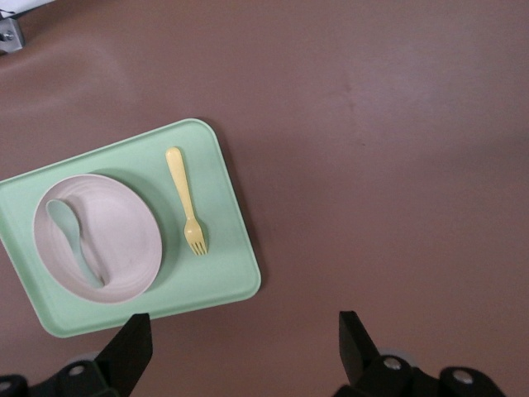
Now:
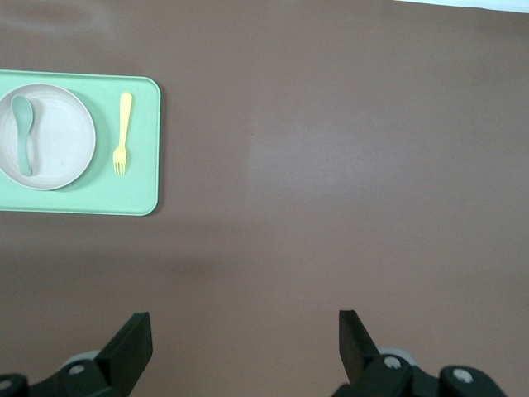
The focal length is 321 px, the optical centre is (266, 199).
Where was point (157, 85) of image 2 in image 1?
[205, 123]
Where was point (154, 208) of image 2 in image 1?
[260, 282]
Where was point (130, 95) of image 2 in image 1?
[176, 149]
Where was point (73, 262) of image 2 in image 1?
[187, 365]
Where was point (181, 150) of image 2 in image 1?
[268, 200]
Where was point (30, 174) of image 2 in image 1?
[103, 284]
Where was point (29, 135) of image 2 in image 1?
[82, 240]
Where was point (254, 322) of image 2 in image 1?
hidden
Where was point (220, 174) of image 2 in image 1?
[331, 214]
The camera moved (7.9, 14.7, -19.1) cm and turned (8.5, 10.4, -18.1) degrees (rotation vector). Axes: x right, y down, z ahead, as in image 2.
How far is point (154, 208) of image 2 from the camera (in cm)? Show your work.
Match in image 1: (260, 282)
Lens distortion: small
With the camera's turn undone = (260, 282) rotated by (-8.5, -10.4, 18.1) degrees = (164, 322)
Disparity in y = 322 − 208 = 114 px
Pixels from centre = 322 − 199 = 123 px
Depth = (focal length × move down − pixels from centre × move ahead) ÷ disparity = (321 × 14.7 − 123 × (-19.1)) ÷ 114 = (4718.7 − (-2349.3)) ÷ 114 = 7068 ÷ 114 = 62.0 cm
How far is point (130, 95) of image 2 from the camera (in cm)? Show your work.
Match in image 1: (176, 149)
Lens distortion: small
With the camera's turn undone = (176, 149) rotated by (-8.5, -10.4, 18.1) degrees = (126, 159)
Disparity in y = 159 − 95 = 64 px
Pixels from centre = 159 − 199 = -40 px
Depth = (focal length × move down − pixels from centre × move ahead) ÷ disparity = (321 × 14.7 − (-40) × (-19.1)) ÷ 64 = (4718.7 − 764) ÷ 64 = 3954.7 ÷ 64 = 61.8 cm
